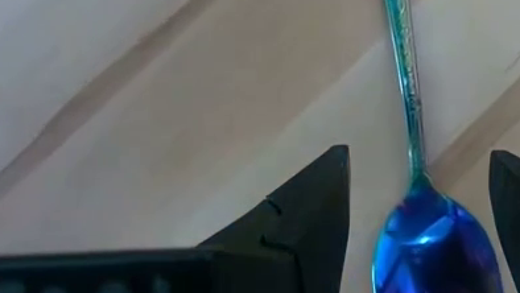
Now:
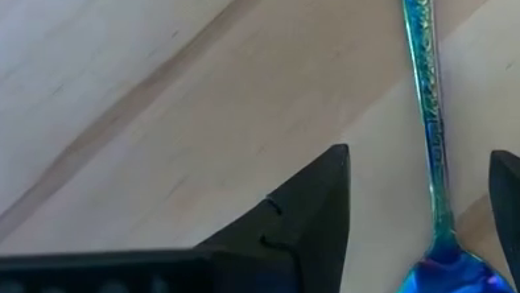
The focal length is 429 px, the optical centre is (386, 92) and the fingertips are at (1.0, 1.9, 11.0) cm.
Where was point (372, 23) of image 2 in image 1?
out of view
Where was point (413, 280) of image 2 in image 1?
[394, 221]
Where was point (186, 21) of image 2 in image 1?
out of view
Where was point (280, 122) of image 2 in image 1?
[267, 84]
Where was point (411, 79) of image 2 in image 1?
[388, 39]
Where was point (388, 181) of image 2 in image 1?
[366, 132]
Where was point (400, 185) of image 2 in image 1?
[378, 135]
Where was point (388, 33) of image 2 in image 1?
out of view
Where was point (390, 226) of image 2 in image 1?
[370, 173]
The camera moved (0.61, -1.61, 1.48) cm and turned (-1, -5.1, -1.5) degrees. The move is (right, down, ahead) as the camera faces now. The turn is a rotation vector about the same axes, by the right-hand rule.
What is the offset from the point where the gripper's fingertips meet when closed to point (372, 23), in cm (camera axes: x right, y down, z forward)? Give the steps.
Match in image 1: out of view, so can't triangulate
Estimated depth: about 12.3 cm
Right of the camera = (x - centre x) * depth / focal length = (372 - 386) * 12.3 / 429 = -0.4 cm
Down from the camera = (y - centre y) * depth / focal length = (23 - 92) * 12.3 / 429 = -2.0 cm
Offset = (right, down, depth) - fingertips = (-0.4, -2.0, 12.3) - (1.0, 1.9, 11.0) = (-1.4, -3.9, 1.3) cm
Would the fingertips close on that exact spot? no
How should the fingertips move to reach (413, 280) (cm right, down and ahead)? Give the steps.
Match in image 1: (394, 221)
Lens distortion: small
Corrected for the turn = (394, 221) rotated by (1, 5.1, 1.5) degrees = (429, 214)
Shift in y = 214 - 280 = -66 px
Pixels from centre = 214 - 92 = 122 px
Depth = (focal length * move down - pixels from centre * move ahead) / shift = (429 * (-1.61) - 122 * 1.48) / (-66) = (-690.69 - 180.56) / (-66) = -871.25 / (-66) = 13.2 cm
Right of the camera = (x - centre x) * depth / focal length = (413 - 386) * 13.2 / 429 = 0.8 cm
Down from the camera = (y - centre y) * depth / focal length = (280 - 92) * 13.2 / 429 = 5.8 cm
Offset = (right, down, depth) - fingertips = (0.8, 5.8, 13.2) - (1.0, 1.9, 11.0) = (-0.2, 3.9, 2.2) cm
Would the fingertips close on that exact spot? no
